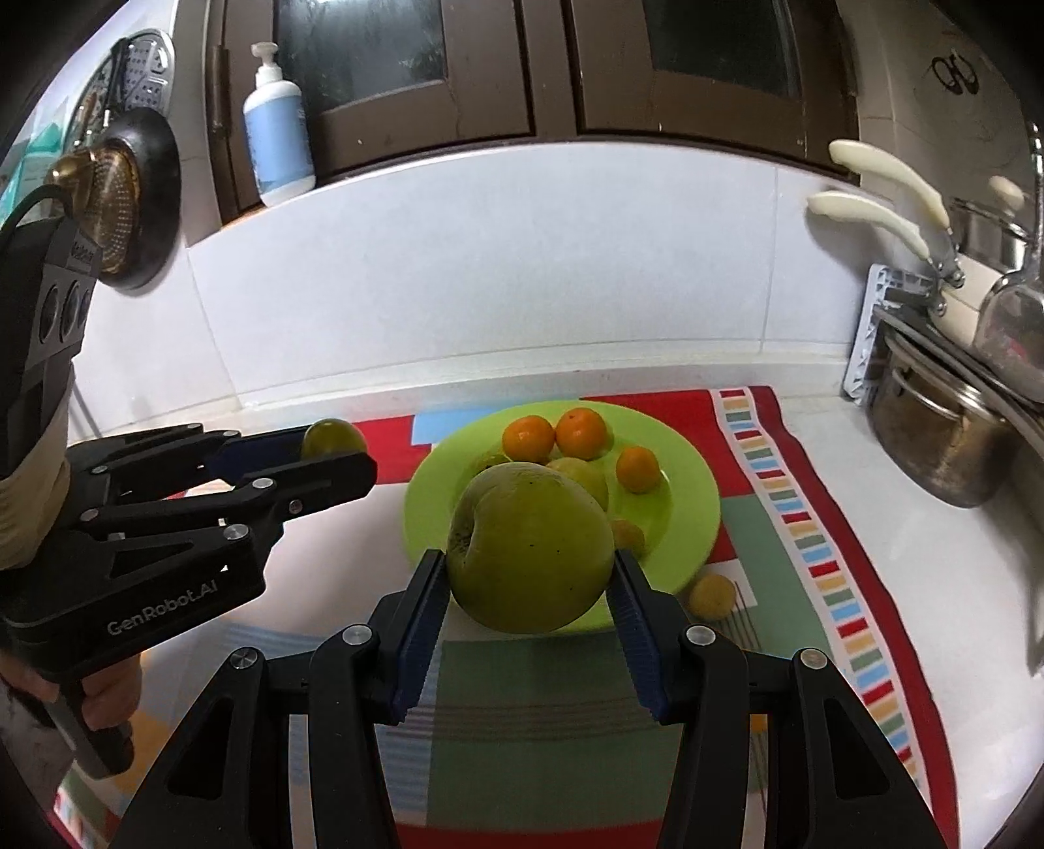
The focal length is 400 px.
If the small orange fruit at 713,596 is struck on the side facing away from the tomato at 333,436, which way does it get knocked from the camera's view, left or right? Left
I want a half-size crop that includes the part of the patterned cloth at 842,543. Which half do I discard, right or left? Left
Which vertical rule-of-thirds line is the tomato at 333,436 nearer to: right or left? Left
